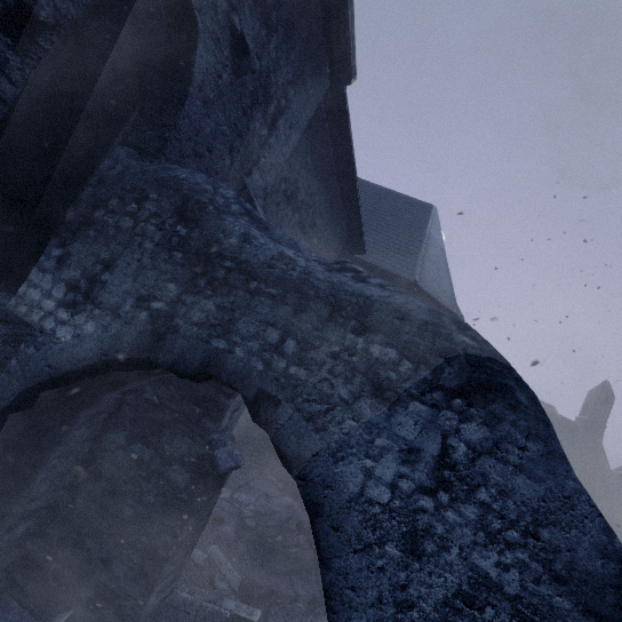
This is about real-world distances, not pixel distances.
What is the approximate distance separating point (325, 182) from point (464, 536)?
704cm

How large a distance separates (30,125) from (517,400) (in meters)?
3.46

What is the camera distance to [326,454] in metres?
1.96

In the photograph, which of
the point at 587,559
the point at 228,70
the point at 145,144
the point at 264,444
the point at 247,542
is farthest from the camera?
the point at 264,444

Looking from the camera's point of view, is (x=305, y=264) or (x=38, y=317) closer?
(x=305, y=264)

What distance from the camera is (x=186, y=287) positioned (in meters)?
2.54

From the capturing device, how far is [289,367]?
7.07 ft

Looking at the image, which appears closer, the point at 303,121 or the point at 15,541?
the point at 15,541

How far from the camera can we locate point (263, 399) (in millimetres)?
2147

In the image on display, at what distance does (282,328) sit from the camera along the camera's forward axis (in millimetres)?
2249

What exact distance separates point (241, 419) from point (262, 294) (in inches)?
307

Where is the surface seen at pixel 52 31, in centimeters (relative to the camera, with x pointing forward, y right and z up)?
(207, -147, 159)

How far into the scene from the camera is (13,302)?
113 inches

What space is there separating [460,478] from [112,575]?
143 inches

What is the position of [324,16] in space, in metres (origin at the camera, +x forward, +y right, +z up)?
(4.35, 0.16, 3.52)

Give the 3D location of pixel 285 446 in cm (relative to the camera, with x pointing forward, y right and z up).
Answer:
(204, -14, -75)

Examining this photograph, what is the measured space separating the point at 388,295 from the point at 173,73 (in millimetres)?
2706

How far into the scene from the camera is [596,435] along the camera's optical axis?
27634 millimetres

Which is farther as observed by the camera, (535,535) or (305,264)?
(305,264)

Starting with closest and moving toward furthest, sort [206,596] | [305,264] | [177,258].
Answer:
[305,264] < [177,258] < [206,596]

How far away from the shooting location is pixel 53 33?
2084 millimetres

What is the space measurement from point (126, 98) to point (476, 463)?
3.62 metres

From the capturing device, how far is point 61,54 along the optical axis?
2.46 m
